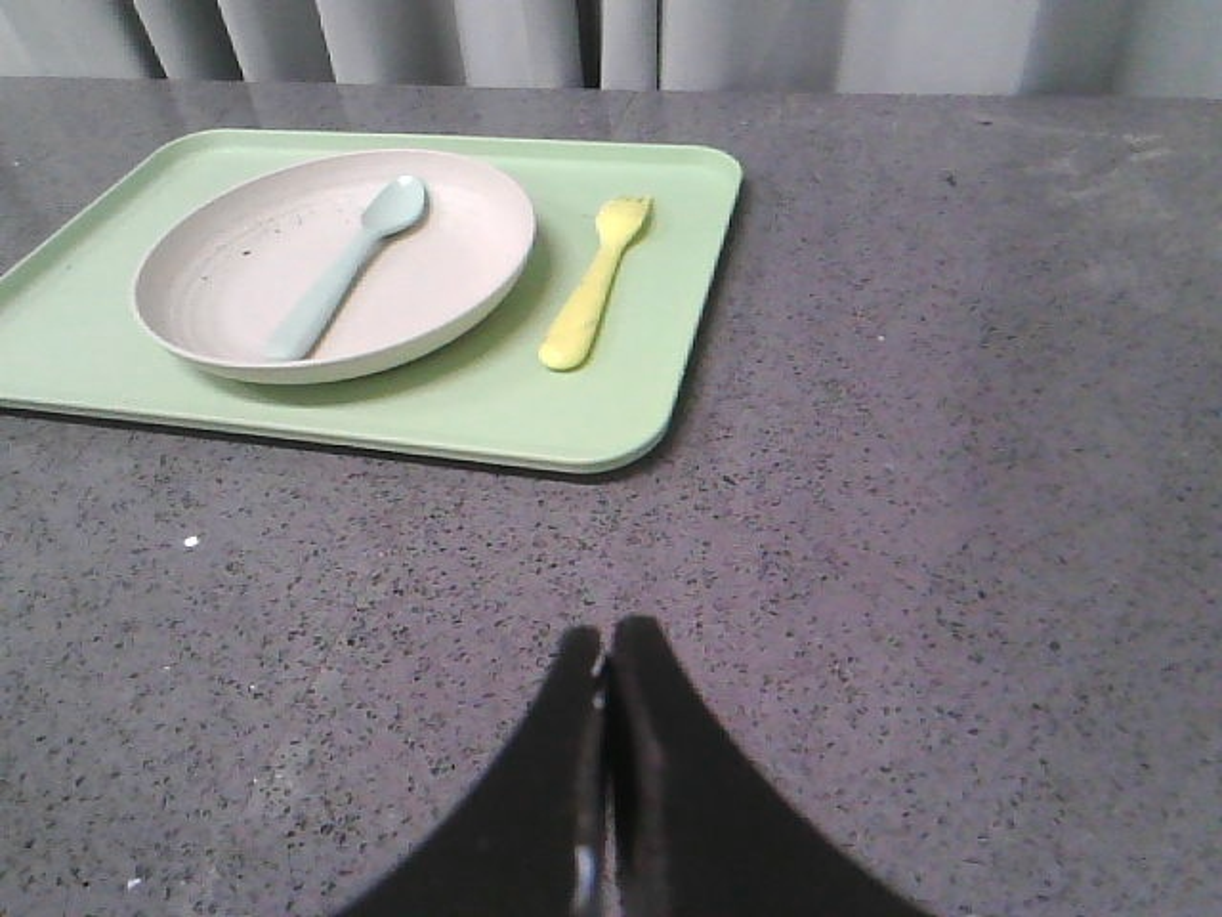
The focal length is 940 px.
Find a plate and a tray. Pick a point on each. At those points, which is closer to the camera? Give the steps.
Plate: pixel (231, 268), depth ≈ 50.5 cm
Tray: pixel (472, 402), depth ≈ 41.5 cm
Depths: 41.5 < 50.5
Answer: tray
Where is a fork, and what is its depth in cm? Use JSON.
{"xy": [566, 344], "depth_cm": 43.2}
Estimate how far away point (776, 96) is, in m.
0.623
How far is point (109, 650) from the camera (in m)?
0.335
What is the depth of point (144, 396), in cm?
43.9
